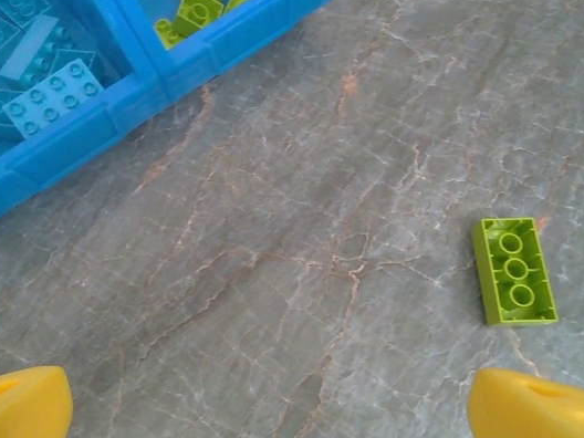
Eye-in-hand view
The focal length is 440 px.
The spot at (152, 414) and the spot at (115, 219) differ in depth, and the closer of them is the spot at (152, 414).
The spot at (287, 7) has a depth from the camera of 32.0 centimetres.
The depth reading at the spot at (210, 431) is 25.3 centimetres.
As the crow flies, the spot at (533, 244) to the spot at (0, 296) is 35.0 centimetres.
